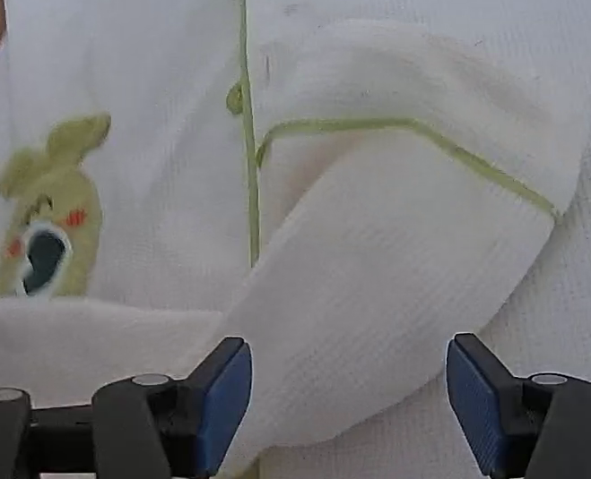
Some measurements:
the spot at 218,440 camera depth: 104 mm
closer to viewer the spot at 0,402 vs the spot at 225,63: the spot at 0,402
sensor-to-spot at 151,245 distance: 323 mm
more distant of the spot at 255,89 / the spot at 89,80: the spot at 89,80
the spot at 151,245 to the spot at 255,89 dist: 90 mm
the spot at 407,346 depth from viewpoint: 208 mm
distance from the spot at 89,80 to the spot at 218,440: 357 mm
